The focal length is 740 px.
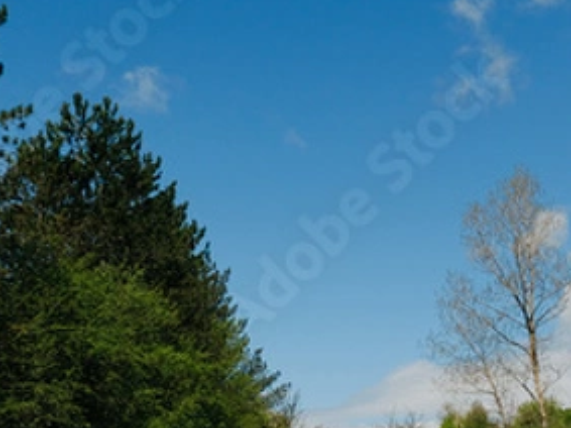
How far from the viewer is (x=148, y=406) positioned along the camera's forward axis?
77.5 feet

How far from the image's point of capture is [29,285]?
62.8ft

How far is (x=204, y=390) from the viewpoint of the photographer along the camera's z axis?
2870 centimetres

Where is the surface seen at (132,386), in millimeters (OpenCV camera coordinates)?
(-4309, 4973, 22376)

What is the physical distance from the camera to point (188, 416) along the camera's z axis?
26.9m

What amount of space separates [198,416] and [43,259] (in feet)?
34.1

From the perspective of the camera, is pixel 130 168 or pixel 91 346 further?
pixel 130 168

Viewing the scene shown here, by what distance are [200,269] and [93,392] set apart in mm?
17156

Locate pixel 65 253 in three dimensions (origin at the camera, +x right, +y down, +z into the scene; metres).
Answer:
(-7.14, 1.30, 25.99)

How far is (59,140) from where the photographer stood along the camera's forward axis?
30440mm

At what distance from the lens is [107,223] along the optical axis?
3030 cm

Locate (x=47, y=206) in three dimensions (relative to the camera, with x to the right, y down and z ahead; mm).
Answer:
(-8610, -272, 29006)

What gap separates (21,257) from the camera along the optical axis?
18897mm

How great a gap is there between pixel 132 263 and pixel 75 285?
1134cm

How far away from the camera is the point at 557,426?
1953cm

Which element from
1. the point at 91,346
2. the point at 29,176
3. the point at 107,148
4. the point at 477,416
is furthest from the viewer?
the point at 477,416

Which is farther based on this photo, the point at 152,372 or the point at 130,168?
the point at 130,168

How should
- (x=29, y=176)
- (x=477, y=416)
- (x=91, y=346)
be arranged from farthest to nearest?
(x=477, y=416) → (x=29, y=176) → (x=91, y=346)

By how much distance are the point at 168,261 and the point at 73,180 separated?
5.59 m

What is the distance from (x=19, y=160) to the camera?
62.1 ft

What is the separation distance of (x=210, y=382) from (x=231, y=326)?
10.5m

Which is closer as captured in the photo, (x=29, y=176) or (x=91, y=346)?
(x=91, y=346)

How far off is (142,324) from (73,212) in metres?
6.49
